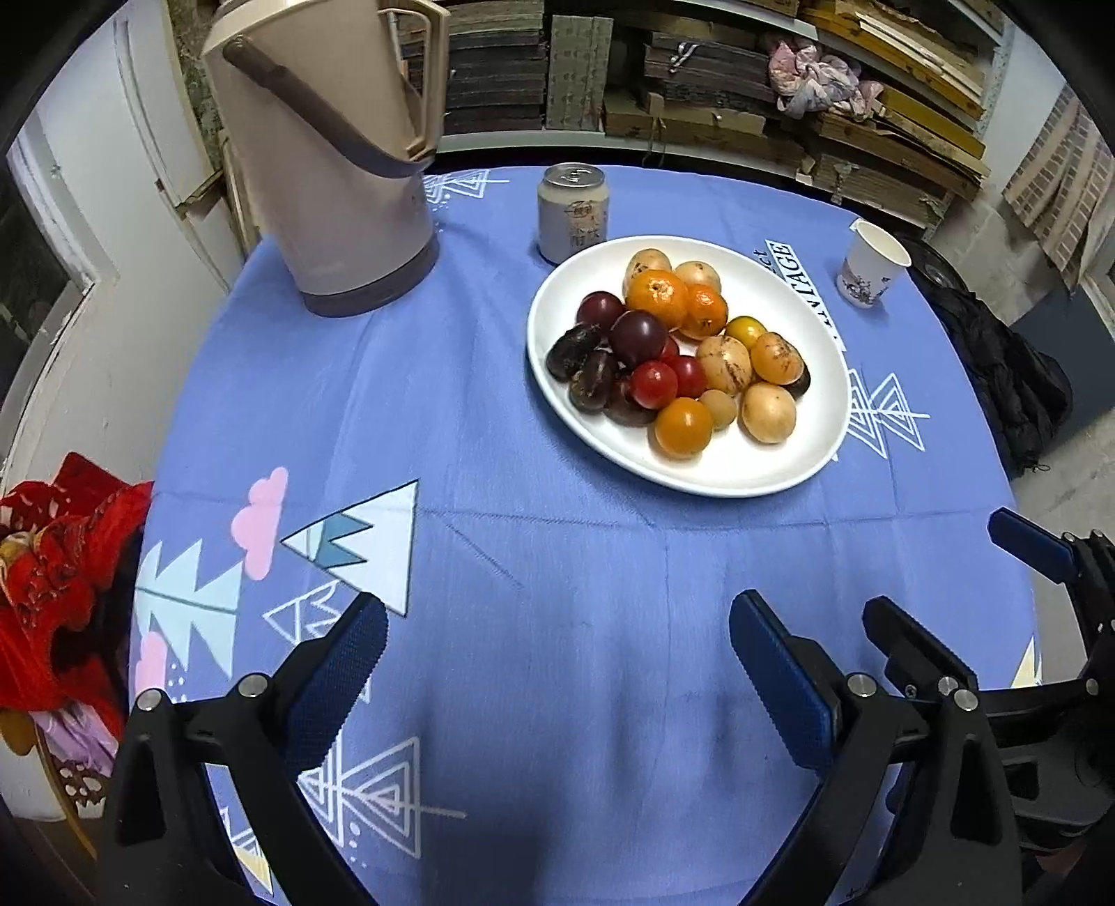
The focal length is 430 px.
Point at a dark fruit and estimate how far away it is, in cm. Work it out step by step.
Position in the image: (636, 338)
Opposite edges: (617, 319), (655, 357)
Span in the image = sqrt((655 - 617)^2 + (357 - 319)^2) = 54 px
Physical span ≈ 3.5 cm
Depth = focal length * physical span / span in the image = 430 * 3.5 / 54 = 27.9 cm
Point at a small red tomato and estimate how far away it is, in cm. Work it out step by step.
Position in the image: (652, 382)
Opposite edges: (654, 361), (654, 409)
Span in the image = 409 - 361 = 48 px
Physical span ≈ 3.0 cm
Depth = focal length * physical span / span in the image = 430 * 3.0 / 48 = 26.9 cm
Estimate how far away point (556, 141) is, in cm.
99.8
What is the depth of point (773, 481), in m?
0.25
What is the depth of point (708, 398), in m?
0.28
